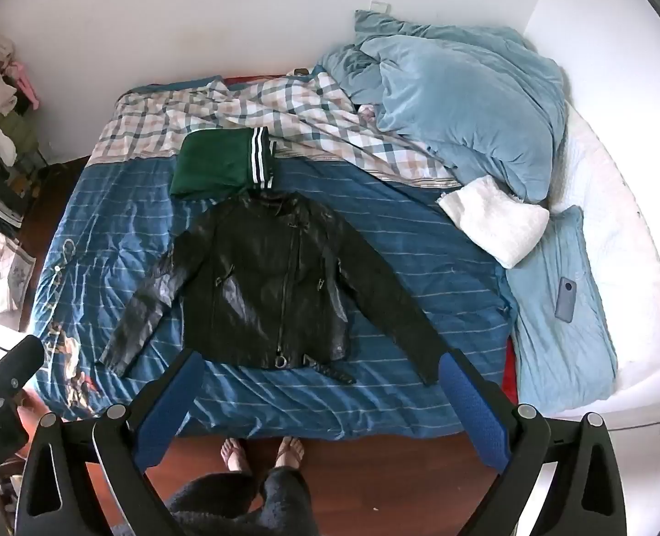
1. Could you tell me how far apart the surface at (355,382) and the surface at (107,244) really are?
Measured in 3D, the distance from the surface at (355,382) to the surface at (107,244) is 30.5 in.
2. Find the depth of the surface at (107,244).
Measured from the camera, the surface at (107,244) is 24.8 in away.
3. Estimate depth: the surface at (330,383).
The range from the camera to the surface at (330,383) is 22.3 in.
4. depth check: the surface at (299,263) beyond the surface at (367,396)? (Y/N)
Y.
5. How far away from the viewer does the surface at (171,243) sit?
Along the camera's viewing axis, the surface at (171,243) is 25.2 in out.
